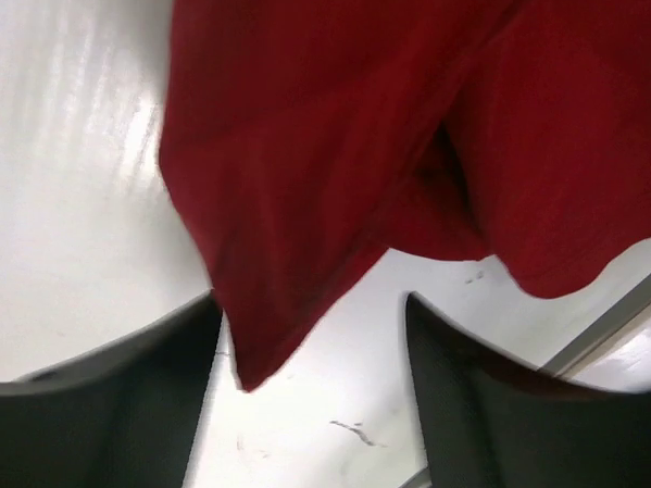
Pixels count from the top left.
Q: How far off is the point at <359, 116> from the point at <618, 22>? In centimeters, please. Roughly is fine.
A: My estimate is 8 centimeters.
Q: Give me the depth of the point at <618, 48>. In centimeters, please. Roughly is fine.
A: 13 centimeters.
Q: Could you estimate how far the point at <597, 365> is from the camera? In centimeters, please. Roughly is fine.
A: About 23 centimeters from the camera.
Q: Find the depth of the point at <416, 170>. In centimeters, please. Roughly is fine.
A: That's 15 centimeters.
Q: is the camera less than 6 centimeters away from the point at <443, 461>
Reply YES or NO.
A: NO.
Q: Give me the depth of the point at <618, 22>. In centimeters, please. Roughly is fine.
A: Looks like 13 centimeters.
